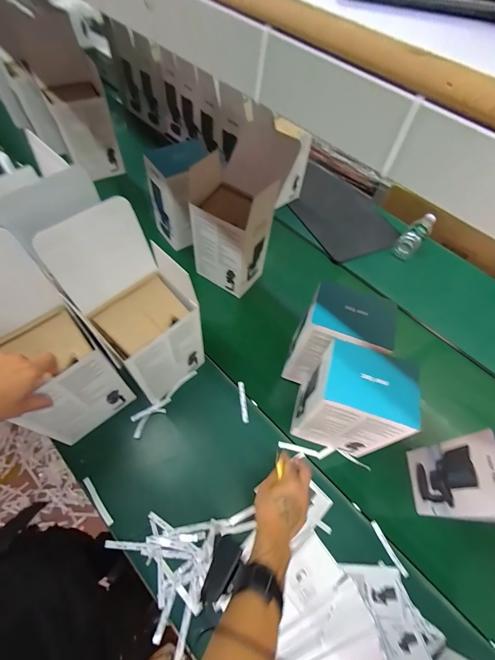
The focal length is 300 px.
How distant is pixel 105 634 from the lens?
43.5cm

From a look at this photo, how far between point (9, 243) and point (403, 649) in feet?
2.782

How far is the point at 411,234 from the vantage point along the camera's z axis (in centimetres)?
92.1

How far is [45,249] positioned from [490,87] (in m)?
0.469

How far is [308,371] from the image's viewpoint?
24.92 inches

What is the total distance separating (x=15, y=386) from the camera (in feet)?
1.152

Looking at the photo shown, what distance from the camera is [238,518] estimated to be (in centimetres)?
55.6

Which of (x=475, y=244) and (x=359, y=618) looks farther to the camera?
(x=475, y=244)

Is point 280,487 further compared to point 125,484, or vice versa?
point 125,484

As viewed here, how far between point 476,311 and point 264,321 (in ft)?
2.710

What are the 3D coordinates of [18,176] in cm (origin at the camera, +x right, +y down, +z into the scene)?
(-41.1, -27.6, 53.9)

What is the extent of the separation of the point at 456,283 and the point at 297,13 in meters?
1.154

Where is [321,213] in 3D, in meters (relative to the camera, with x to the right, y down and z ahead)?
(0.243, -0.380, 0.981)

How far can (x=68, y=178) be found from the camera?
0.454 metres

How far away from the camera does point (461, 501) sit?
1.612 feet

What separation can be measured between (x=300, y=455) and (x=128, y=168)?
1226 mm

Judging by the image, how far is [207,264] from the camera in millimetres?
787

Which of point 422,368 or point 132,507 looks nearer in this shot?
point 132,507

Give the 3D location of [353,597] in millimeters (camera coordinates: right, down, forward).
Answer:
(171, 433, 486)

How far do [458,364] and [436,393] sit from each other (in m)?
0.126

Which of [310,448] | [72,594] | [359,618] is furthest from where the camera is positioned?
[310,448]

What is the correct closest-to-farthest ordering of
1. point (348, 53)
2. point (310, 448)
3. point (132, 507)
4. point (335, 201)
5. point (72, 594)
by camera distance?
point (348, 53)
point (72, 594)
point (132, 507)
point (310, 448)
point (335, 201)

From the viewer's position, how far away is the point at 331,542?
550 mm
